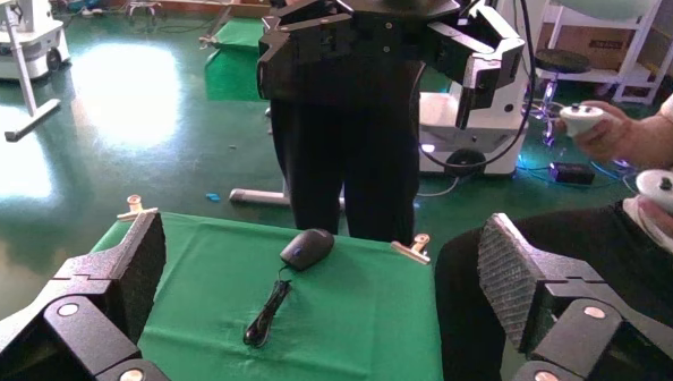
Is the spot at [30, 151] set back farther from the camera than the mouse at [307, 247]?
Yes.

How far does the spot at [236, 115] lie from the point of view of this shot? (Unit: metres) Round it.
About 3.12 m.

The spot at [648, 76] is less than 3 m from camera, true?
No.

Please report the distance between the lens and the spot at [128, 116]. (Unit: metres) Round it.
Estimated at 2.99 m.

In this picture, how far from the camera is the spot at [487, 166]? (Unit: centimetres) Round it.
Roughly 266 cm.

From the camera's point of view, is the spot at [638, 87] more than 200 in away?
No.

